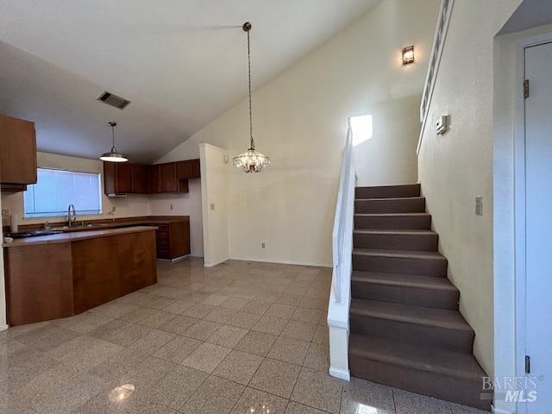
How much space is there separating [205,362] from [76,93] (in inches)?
155

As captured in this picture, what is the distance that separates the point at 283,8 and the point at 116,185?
4.86 m

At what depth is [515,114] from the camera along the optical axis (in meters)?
1.27

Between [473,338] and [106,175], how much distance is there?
6600mm

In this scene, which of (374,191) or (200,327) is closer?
(200,327)

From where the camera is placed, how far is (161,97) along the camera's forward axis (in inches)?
154

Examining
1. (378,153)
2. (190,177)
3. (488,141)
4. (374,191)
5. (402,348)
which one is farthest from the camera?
(190,177)

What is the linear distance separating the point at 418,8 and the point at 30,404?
6.61 m

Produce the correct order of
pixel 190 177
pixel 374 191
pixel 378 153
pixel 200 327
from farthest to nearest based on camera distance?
pixel 190 177 > pixel 378 153 > pixel 374 191 > pixel 200 327

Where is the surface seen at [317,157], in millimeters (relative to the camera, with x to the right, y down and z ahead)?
(827, -980, 4410)

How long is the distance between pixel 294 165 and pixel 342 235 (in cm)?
286

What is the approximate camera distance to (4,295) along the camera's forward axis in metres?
2.45

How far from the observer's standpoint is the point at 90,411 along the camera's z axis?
1429 millimetres

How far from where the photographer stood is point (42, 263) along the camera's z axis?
8.49ft

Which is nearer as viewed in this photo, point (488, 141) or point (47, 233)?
point (488, 141)

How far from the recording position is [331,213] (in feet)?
14.1

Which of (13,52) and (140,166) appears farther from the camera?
(140,166)

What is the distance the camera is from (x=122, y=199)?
5.59 meters

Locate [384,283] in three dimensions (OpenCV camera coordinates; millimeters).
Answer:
(990, 698, 2041)

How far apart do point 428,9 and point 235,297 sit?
556 centimetres

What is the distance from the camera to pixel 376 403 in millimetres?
1446

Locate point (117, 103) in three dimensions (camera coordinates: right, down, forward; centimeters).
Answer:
(-260, -169, 366)

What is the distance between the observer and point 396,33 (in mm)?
3938
